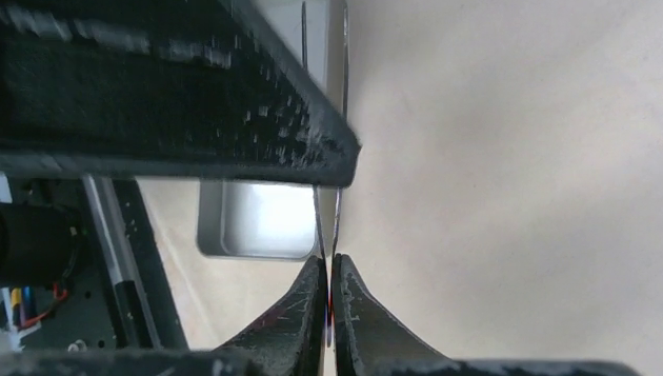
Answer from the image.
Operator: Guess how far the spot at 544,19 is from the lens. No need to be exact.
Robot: 10in.
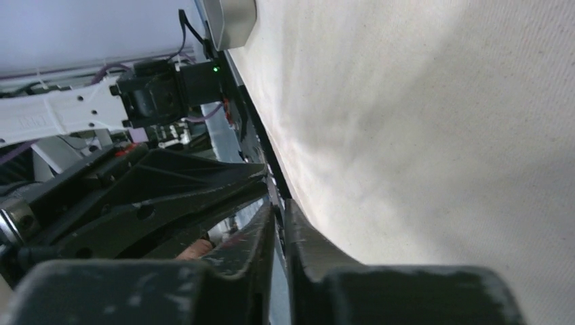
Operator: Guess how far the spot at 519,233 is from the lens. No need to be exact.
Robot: 3in.
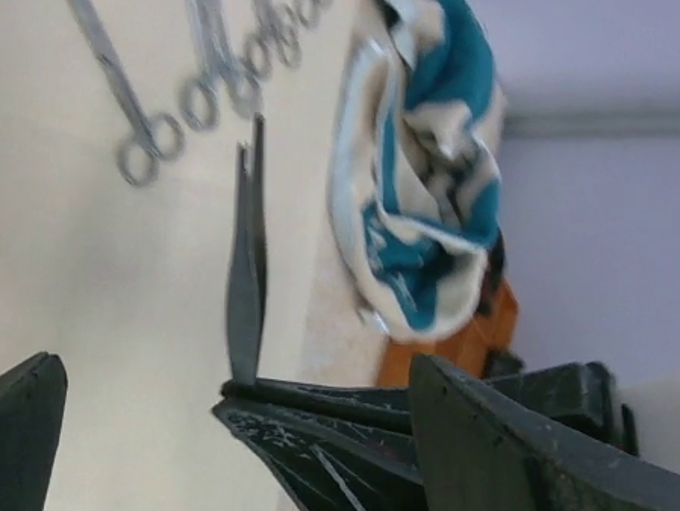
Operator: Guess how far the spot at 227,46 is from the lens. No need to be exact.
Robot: 17in.
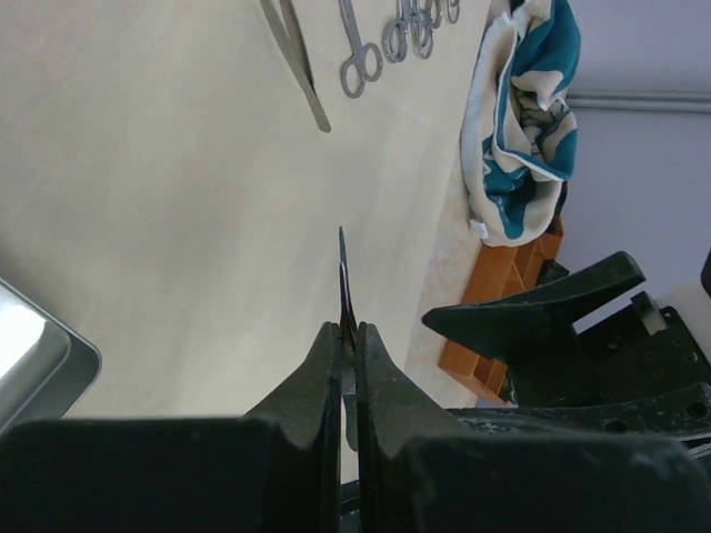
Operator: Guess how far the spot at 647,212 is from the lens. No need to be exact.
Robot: 34in.
